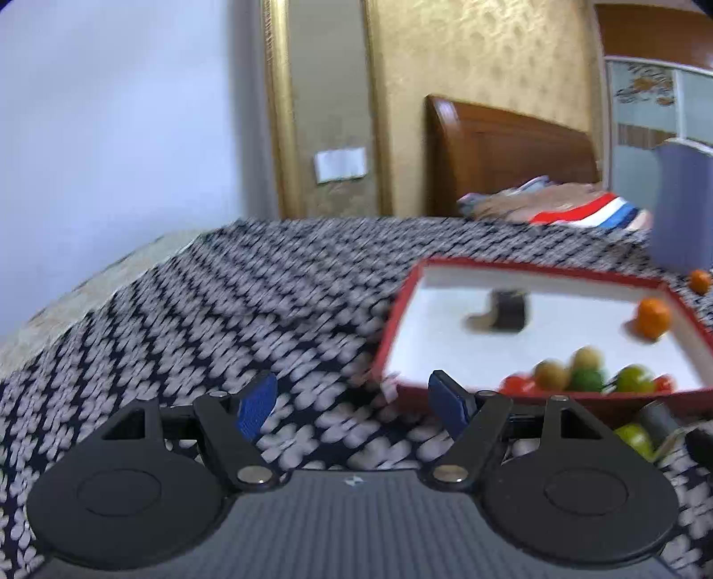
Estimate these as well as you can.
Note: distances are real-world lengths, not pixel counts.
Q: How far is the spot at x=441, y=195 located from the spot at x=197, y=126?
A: roughly 36.0 in
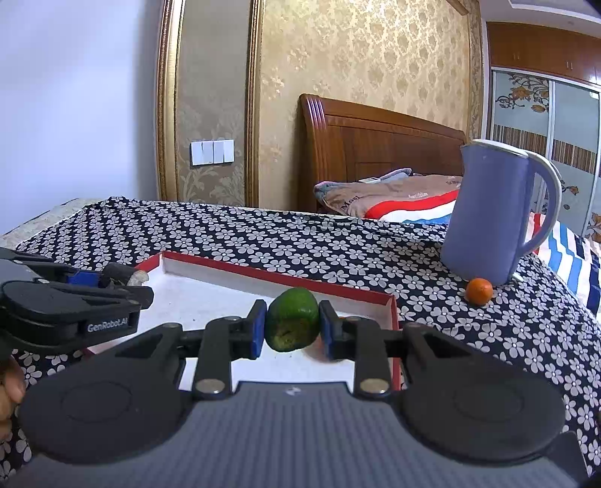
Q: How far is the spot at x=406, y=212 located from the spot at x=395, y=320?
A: roughly 34.6 in
